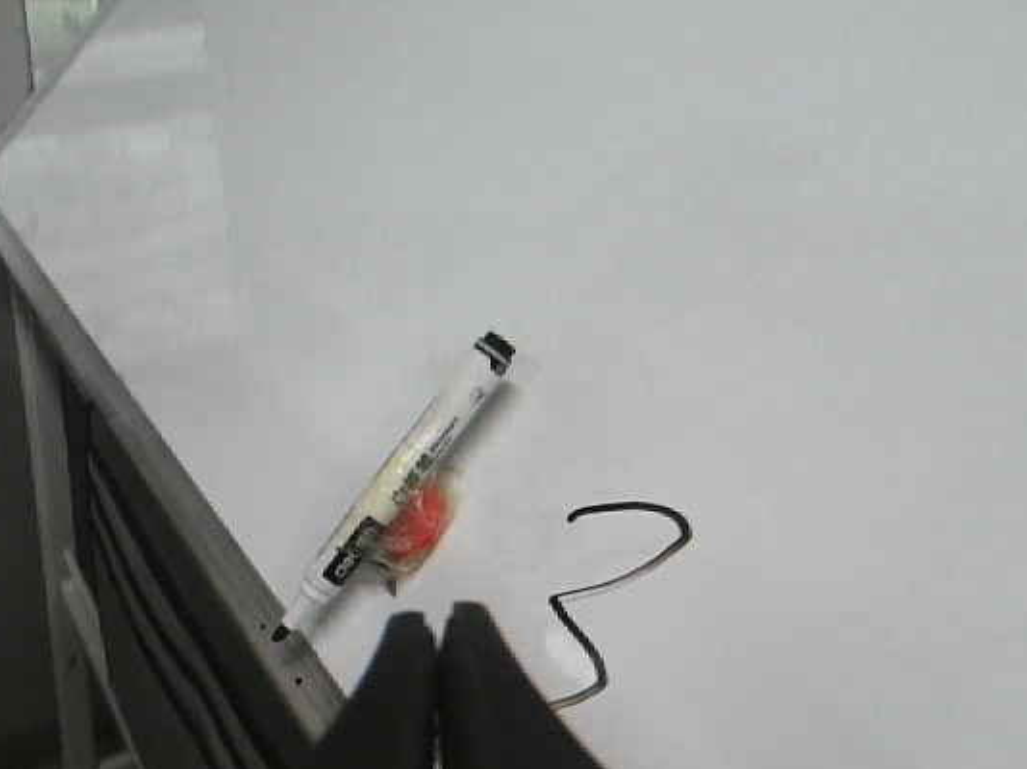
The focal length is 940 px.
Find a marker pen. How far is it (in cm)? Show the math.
Location: (483, 370)
Opposite edges: (277, 639), (504, 341)
Apparent span = sqrt((504 - 277)^2 + (639 - 341)^2) = 375 px
Actual span: about 13.7 cm
Depth = focal length * actual span / apparent span = 940 * 13.7 / 375 = 34.3 cm
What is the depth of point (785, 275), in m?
0.309
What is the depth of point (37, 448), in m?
0.906
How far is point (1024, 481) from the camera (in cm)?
24.5
